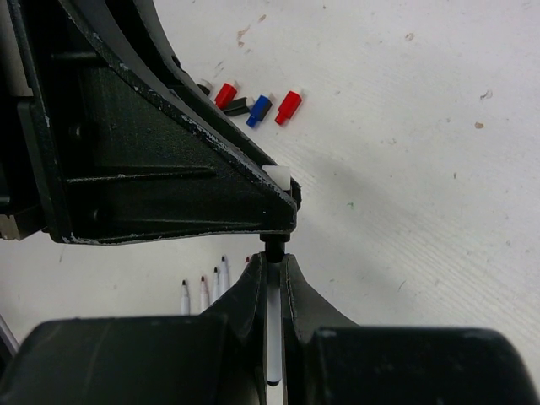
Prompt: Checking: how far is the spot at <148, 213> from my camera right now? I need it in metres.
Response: 0.121 meters

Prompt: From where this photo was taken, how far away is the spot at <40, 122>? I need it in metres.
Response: 0.098 meters

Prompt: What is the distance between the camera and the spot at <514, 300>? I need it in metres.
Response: 0.247 meters

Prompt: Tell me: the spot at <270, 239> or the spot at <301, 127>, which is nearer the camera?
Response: The spot at <270, 239>

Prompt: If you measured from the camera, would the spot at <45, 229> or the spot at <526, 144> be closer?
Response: The spot at <45, 229>

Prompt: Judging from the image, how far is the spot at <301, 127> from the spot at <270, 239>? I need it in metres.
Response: 0.217 meters

